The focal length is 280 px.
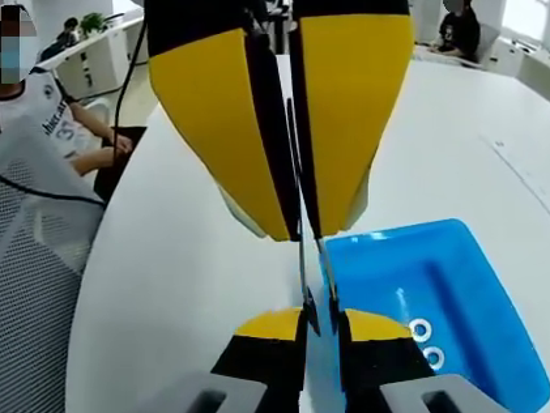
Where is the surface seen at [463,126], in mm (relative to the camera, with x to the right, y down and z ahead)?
(328, -141, 391)

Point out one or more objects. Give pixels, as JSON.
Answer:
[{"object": "tweezers", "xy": [305, 277]}]

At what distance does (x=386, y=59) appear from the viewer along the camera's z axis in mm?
42

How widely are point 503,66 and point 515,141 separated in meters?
3.071

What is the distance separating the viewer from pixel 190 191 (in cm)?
30.9

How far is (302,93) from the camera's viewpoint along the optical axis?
4.9cm

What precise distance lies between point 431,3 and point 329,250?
4.523 m

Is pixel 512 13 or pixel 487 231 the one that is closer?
pixel 487 231

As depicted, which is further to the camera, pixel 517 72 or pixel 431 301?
pixel 517 72

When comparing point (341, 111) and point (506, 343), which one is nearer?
point (341, 111)

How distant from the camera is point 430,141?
356 millimetres

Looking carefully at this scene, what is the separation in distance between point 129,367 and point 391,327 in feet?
0.653

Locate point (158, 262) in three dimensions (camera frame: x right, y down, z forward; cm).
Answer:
(-11.1, 5.3, 24.2)

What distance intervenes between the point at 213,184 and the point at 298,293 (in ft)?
0.536

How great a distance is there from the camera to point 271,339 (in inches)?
3.32

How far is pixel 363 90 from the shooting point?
45 mm

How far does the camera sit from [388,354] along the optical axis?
71 mm

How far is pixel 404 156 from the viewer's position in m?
0.335
